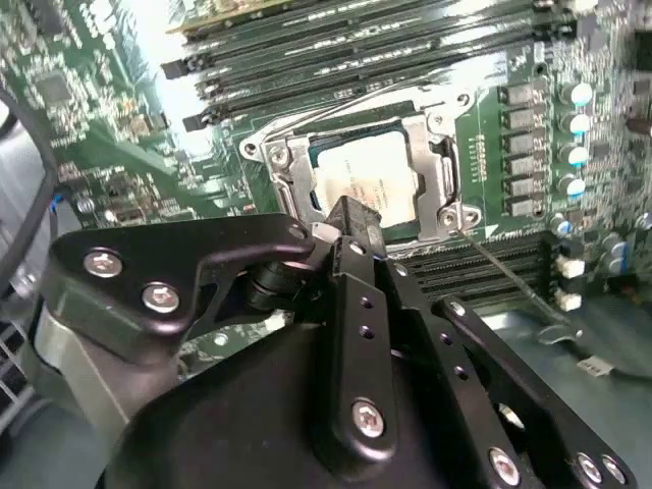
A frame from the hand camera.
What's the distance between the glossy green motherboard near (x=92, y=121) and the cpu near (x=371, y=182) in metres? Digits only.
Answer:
0.128
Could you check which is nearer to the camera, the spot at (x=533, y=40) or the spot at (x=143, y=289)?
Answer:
spot at (x=143, y=289)
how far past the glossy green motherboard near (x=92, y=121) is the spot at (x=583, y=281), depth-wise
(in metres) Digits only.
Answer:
0.036
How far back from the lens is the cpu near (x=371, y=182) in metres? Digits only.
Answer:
0.183
